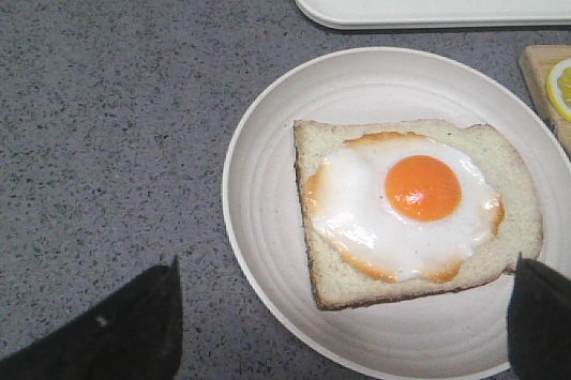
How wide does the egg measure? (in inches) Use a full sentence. The true width of the egg is 3.5 inches.
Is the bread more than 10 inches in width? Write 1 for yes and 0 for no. 0
